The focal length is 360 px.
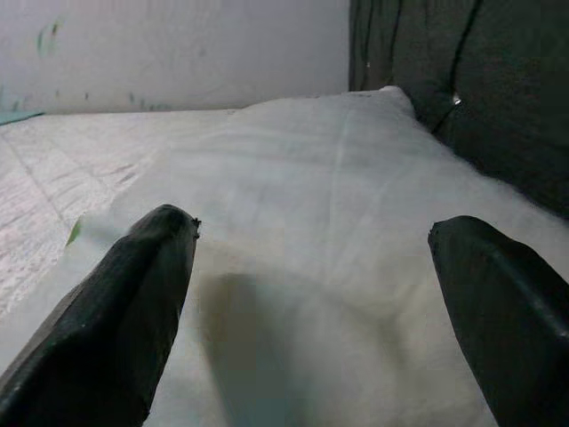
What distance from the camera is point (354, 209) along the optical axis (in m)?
0.159

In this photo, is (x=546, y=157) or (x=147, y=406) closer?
(x=147, y=406)

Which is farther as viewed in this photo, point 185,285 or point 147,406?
point 185,285

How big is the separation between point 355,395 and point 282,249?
0.190 feet

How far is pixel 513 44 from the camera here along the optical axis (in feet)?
0.886

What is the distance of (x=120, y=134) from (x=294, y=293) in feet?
3.252

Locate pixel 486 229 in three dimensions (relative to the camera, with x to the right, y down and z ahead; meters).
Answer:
(0.047, 0.004, 0.084)

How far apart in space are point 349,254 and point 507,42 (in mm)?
254

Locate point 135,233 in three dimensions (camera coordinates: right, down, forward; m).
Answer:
(-0.033, 0.005, 0.080)

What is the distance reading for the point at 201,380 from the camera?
10.0cm

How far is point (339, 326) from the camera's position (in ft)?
0.359

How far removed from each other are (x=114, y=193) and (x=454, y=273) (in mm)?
643

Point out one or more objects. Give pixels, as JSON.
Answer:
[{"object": "pillow", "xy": [311, 178]}]

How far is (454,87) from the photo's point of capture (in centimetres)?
37.9

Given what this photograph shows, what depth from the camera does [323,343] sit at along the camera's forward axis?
0.106m

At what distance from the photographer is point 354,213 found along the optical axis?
0.155 metres

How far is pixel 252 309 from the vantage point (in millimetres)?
116

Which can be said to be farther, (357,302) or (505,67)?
(505,67)
